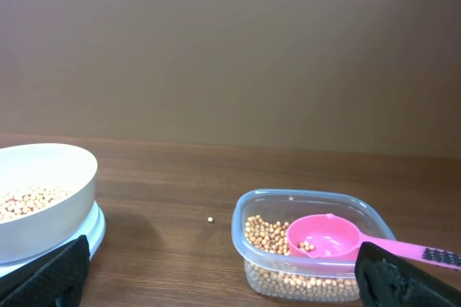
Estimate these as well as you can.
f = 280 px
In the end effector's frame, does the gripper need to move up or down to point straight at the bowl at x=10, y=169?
down
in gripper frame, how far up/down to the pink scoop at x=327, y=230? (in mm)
down by 138 mm
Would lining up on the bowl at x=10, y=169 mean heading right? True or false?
false
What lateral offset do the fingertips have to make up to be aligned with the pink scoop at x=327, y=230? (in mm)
right by 116 mm
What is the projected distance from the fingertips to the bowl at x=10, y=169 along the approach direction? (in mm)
approx. 234 mm
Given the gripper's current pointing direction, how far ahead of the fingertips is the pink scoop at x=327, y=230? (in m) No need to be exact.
approx. 0.18 m
